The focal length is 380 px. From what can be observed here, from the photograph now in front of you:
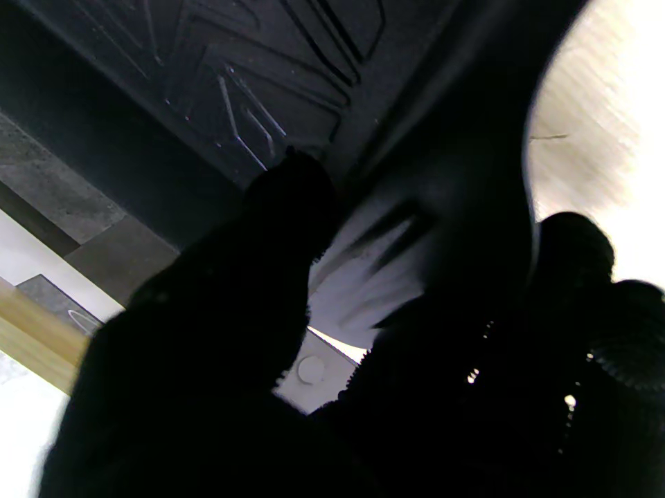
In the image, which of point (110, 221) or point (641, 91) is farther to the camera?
point (110, 221)

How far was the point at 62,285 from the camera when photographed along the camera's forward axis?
468mm

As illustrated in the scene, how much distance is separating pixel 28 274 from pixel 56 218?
0.08 m

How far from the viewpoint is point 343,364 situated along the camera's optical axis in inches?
20.61

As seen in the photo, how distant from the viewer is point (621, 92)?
96 millimetres

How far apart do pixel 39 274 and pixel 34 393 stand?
13.3 cm

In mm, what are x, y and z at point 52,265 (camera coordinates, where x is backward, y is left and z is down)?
(-475, 336, 21)

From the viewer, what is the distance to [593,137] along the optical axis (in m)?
0.11

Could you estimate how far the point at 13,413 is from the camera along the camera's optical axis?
412 mm

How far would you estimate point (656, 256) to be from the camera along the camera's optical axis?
123 mm

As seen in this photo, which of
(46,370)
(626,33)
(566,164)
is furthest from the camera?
(46,370)

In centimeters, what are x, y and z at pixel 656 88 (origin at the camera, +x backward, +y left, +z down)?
(-9.1, -8.3, -4.1)

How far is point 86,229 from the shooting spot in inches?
19.84

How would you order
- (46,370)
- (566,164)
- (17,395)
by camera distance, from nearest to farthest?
(566,164), (46,370), (17,395)

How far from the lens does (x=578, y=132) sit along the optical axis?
0.11 meters

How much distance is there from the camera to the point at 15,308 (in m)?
0.25

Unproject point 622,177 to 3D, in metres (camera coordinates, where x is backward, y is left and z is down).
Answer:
(-0.111, -0.090, -0.022)

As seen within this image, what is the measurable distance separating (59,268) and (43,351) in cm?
28.0

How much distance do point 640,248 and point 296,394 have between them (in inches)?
17.65

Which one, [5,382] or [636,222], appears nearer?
[636,222]

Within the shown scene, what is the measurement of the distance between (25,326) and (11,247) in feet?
0.97

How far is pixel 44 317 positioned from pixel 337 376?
34.8 cm
